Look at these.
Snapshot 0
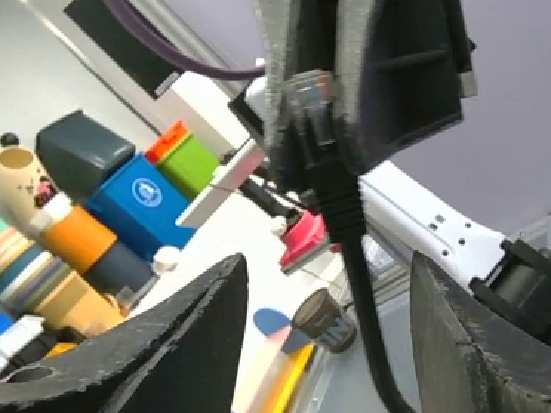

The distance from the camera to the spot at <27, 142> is 105.9 in.
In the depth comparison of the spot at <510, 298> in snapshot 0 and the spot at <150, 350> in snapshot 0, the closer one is the spot at <150, 350> in snapshot 0.
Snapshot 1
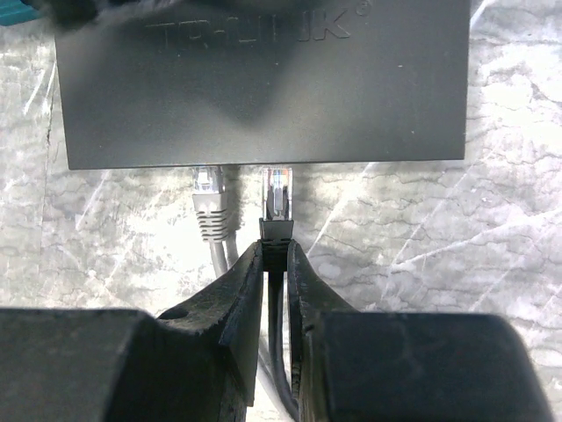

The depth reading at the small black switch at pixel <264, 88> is 5.0 in.
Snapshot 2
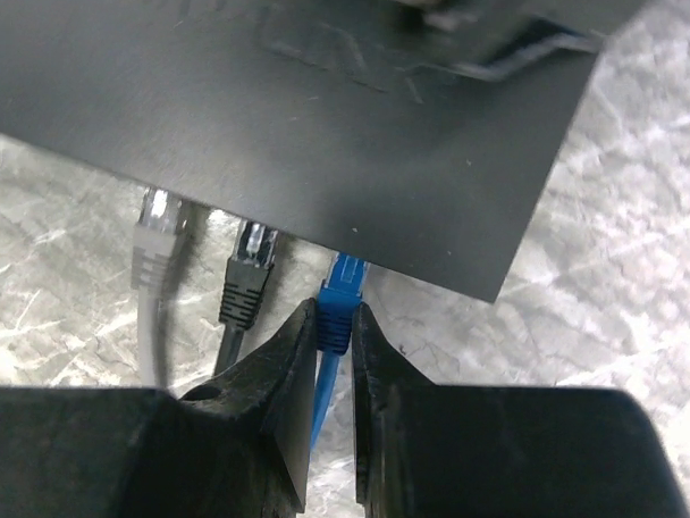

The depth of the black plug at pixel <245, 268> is 5.6 in.
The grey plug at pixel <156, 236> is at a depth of 5.6 in.
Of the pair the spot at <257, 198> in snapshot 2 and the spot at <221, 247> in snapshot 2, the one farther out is the spot at <221, 247> in snapshot 2.
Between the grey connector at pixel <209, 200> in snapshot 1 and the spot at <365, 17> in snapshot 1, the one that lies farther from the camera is the grey connector at pixel <209, 200> in snapshot 1.
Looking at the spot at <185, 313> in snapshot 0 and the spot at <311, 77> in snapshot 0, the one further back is the spot at <311, 77> in snapshot 0.
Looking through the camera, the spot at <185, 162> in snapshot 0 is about 118.0 in away.
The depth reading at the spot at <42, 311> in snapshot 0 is 89.4 in.
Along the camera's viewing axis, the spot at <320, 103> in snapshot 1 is 4.9 in out.
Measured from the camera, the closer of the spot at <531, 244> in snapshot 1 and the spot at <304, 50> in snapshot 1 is the spot at <304, 50> in snapshot 1.
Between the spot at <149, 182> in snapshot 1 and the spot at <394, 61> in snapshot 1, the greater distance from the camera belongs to the spot at <149, 182> in snapshot 1.
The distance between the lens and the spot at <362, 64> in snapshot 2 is 4.5 in.
